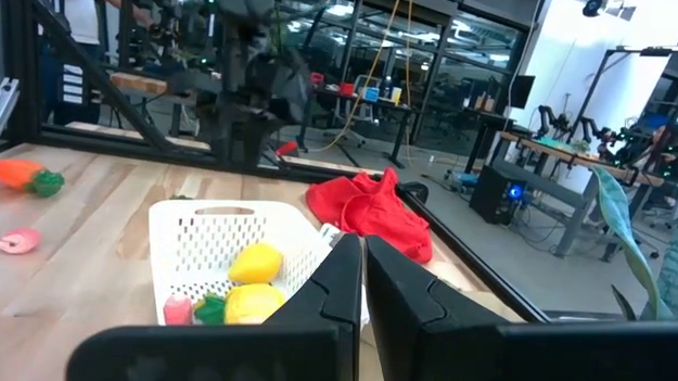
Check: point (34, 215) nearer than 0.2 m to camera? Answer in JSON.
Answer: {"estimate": false}
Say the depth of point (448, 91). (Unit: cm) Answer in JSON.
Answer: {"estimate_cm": 463.8}
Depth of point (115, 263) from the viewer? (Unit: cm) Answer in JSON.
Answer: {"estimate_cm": 36.9}
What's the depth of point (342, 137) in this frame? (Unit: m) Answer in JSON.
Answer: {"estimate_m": 4.736}
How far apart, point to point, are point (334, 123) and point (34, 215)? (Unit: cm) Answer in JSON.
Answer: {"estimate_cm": 427.5}
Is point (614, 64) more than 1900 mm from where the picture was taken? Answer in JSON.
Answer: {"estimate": true}
